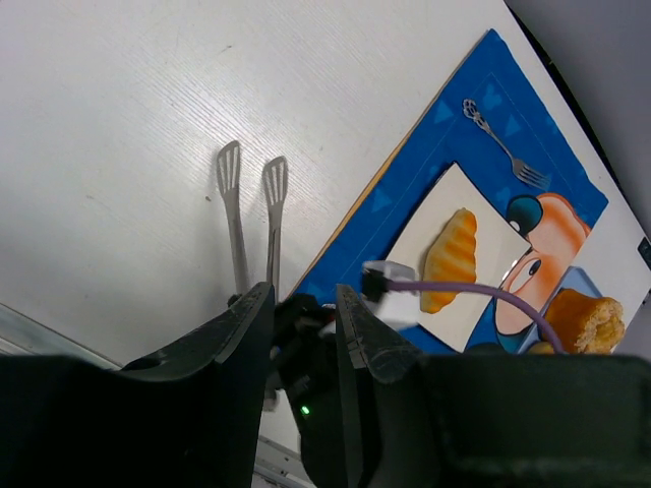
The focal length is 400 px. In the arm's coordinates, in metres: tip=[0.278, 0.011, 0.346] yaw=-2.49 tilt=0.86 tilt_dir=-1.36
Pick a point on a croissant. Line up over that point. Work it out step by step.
Croissant: pixel (451, 261)
Spot straight below the gripper: (183, 227)
Offset right in the picture ~ 0.344 m
Offset up in the picture ~ -0.056 m
Picture right, in the arm's axes = (cos(yaw), sin(yaw)) = (cos(-2.49), sin(-2.49)) = (-0.795, -0.606)
Picture up, in the arm's axes = (-sin(yaw), cos(yaw)) = (0.606, -0.795)
Move = offset right * picture right + offset up * picture up = 0.344 * (-0.795, -0.606) + (-0.056) * (0.606, -0.795) = (-0.307, -0.164) m
Goal = tip + move = (0.278, 0.011) + (-0.307, -0.164) = (-0.029, -0.153) m
Distance to move = sqrt((-0.307)**2 + (-0.164)**2) = 0.348 m
Lined up to begin with (within 0.02 m)? 0.348 >= 0.02, so no
